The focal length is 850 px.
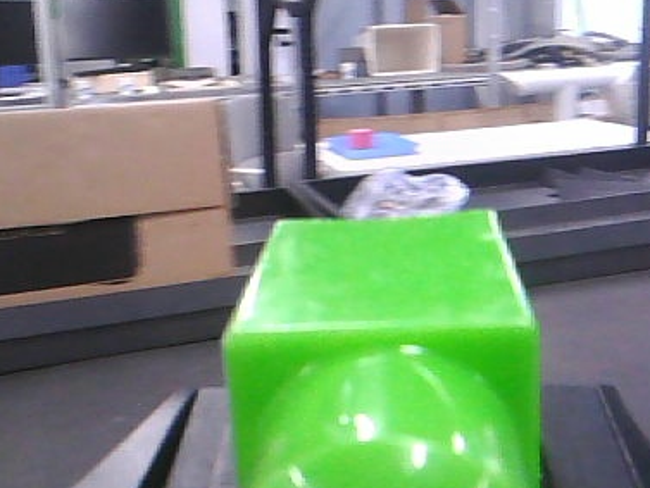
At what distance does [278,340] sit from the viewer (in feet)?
0.31

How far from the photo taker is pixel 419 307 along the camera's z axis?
0.318 ft

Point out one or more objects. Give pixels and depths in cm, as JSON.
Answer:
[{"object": "rail stand cardboard boxes", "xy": [38, 212], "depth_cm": 94.2}, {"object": "bright green block", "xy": [383, 325], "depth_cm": 9.4}]

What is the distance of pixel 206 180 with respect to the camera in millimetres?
985

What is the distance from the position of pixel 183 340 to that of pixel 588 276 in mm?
532

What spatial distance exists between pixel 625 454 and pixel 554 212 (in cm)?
130.4

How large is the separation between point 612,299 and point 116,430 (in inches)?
24.67

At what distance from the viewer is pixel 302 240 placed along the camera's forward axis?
11.9 centimetres

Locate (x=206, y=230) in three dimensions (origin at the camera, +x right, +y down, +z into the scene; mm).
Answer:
(-137, -16, 997)

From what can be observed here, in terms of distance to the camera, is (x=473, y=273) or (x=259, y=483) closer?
(x=259, y=483)

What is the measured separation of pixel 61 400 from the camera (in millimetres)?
909

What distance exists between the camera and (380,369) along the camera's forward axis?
3.52 inches

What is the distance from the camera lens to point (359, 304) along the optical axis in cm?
9.9

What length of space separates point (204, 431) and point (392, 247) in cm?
3.4

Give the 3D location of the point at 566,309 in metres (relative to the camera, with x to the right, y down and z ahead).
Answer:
(0.301, 0.082, 1.064)

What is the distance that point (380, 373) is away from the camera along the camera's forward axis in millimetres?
89

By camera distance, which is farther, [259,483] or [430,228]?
[430,228]

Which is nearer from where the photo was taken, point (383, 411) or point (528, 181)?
point (383, 411)
